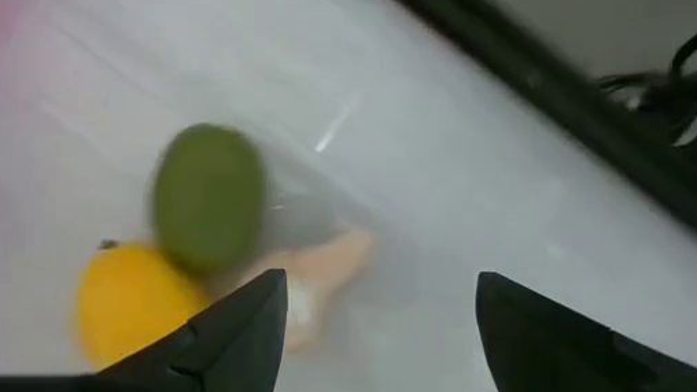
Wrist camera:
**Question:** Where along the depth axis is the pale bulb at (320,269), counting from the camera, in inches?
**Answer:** 7

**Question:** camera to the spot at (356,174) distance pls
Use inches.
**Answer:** 8

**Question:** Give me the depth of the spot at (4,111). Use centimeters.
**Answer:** 20

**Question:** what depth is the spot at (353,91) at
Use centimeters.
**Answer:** 21

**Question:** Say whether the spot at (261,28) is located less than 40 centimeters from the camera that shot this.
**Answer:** Yes

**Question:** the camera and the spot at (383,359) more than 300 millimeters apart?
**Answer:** No

